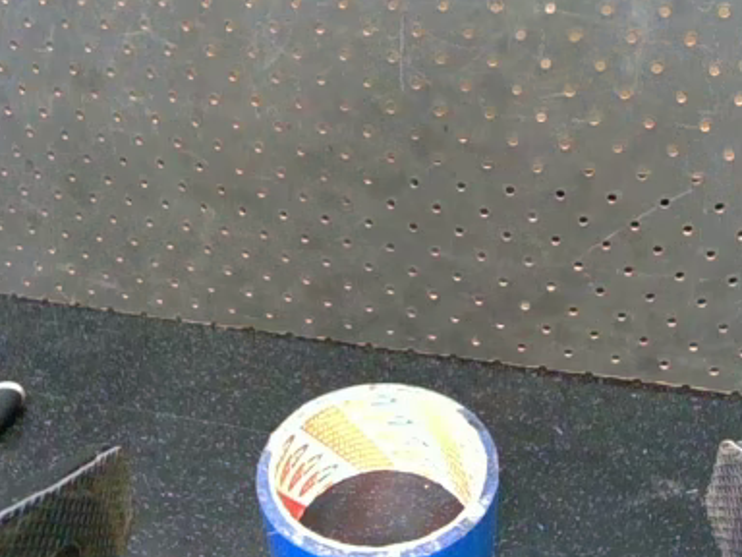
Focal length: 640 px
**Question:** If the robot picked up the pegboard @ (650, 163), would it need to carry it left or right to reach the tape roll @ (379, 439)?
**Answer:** left

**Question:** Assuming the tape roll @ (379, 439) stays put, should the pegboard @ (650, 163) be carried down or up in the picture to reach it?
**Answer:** down

